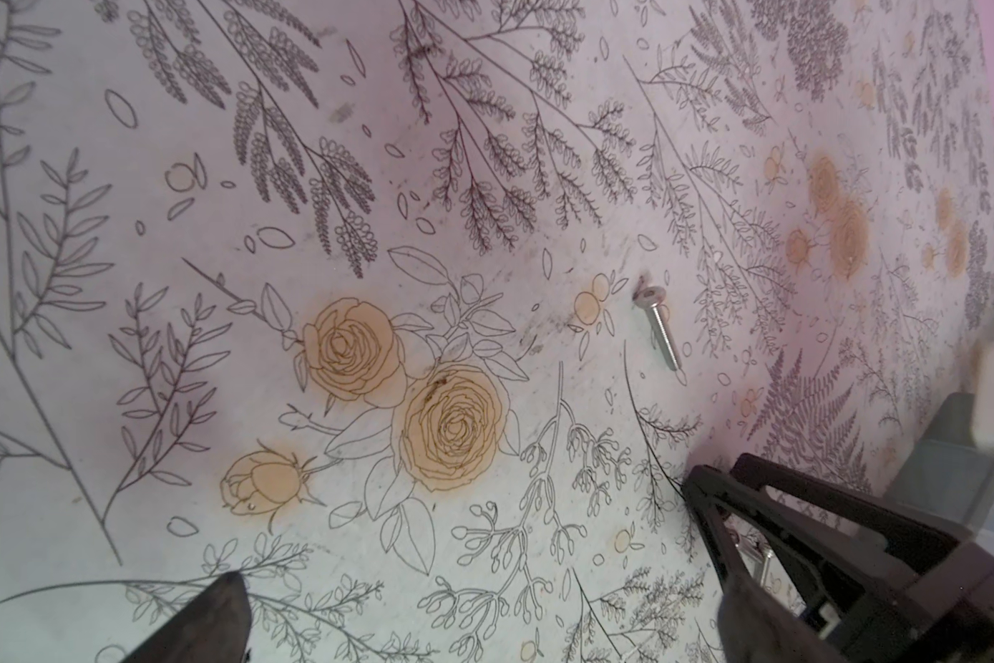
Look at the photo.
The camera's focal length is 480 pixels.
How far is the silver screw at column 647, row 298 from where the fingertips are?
It's 12.4 centimetres.
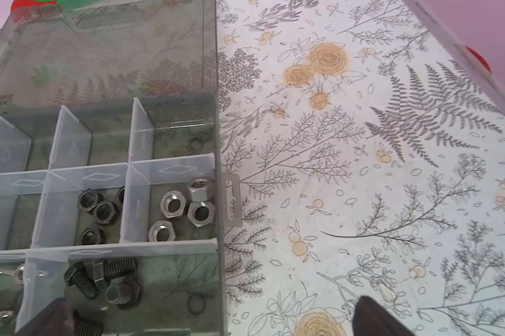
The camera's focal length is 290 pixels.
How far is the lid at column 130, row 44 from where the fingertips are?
It's 36.1 centimetres.
